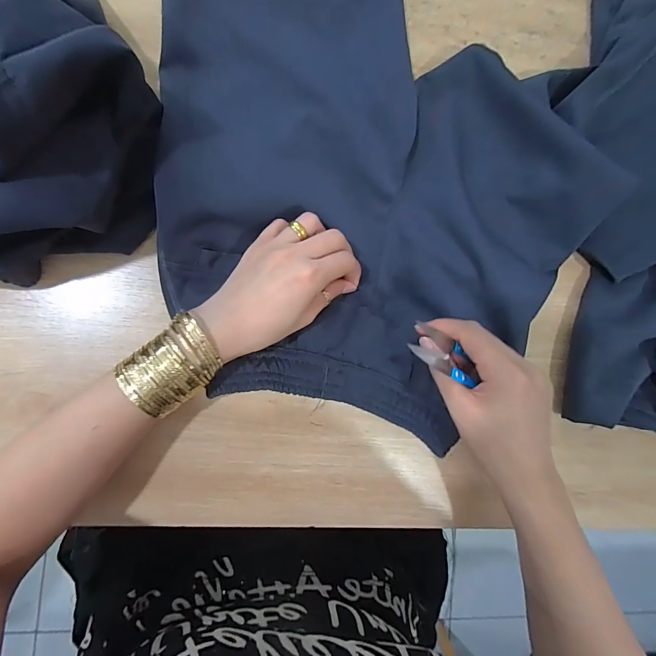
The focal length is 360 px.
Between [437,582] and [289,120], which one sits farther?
[437,582]

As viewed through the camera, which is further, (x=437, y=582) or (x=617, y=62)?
(x=437, y=582)

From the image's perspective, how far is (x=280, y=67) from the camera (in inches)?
11.63

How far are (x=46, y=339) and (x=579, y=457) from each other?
19.57 inches

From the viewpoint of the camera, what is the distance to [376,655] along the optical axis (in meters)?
0.210

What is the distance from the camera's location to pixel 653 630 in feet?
4.395

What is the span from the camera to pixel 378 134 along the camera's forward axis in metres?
0.306

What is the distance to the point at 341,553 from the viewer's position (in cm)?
34.3

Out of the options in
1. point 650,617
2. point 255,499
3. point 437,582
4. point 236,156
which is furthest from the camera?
point 650,617

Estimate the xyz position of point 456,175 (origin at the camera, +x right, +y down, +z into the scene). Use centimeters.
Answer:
(11.4, -13.8, 31.8)

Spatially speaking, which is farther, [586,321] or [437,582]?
[437,582]

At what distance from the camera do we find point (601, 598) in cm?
27.2

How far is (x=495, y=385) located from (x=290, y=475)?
187 mm

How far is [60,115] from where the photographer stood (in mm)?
196

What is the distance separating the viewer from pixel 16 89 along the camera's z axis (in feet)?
0.565

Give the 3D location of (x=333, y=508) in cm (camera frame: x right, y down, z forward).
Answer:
(0.4, 15.7, 33.3)

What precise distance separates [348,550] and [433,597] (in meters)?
0.145

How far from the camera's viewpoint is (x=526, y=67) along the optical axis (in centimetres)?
36.0

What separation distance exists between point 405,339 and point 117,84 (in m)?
0.286

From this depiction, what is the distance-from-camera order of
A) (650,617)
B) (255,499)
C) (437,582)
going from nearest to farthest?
(255,499) < (437,582) < (650,617)

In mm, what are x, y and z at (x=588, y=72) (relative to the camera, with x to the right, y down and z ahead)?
(241, -238, 328)

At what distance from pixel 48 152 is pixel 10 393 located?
0.198 m

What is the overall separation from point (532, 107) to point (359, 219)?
18.1 centimetres
